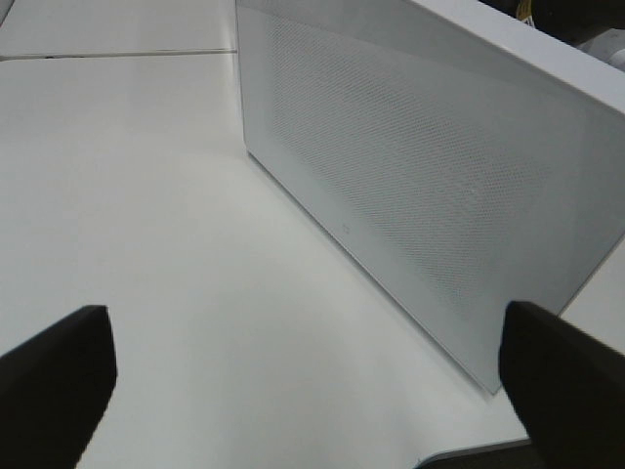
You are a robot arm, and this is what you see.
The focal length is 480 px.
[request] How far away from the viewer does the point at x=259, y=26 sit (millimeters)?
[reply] Looking through the camera, the point at x=259, y=26 is about 404 mm away.
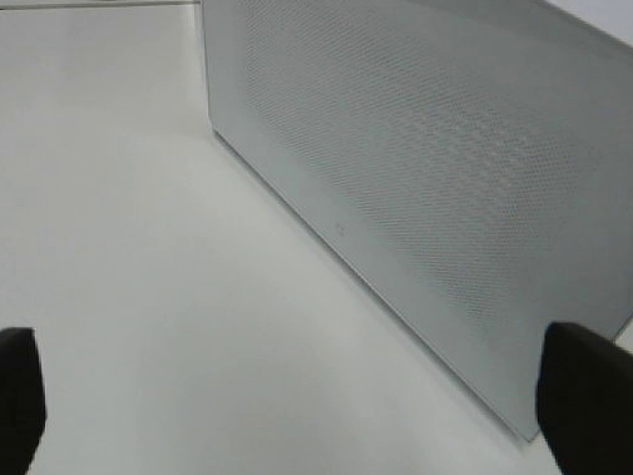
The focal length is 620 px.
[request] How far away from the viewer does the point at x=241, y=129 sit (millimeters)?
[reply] Looking through the camera, the point at x=241, y=129 is about 489 mm away.
